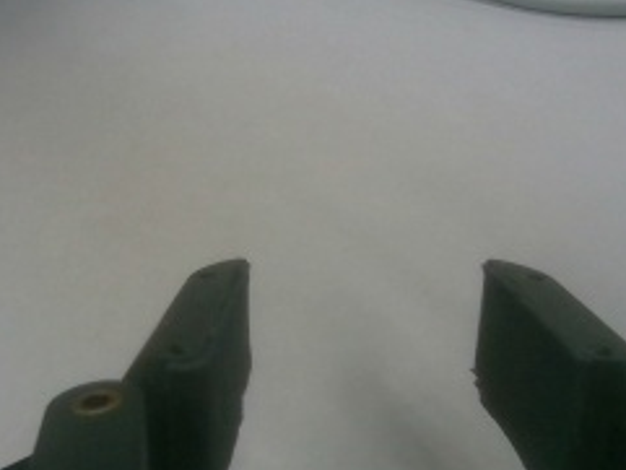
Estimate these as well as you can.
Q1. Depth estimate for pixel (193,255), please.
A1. 185 mm

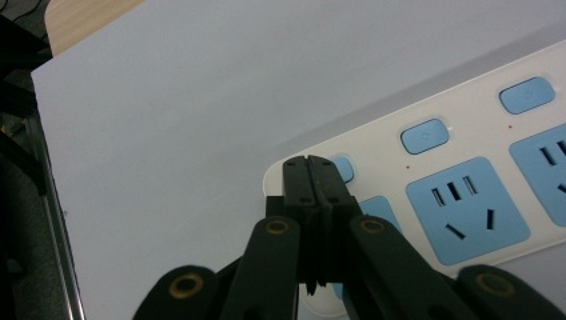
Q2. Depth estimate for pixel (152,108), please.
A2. 197 mm

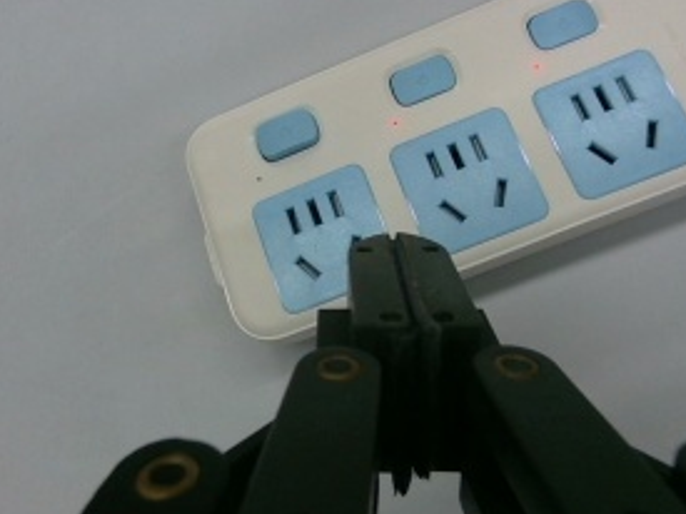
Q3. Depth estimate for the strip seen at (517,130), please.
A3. 146 mm

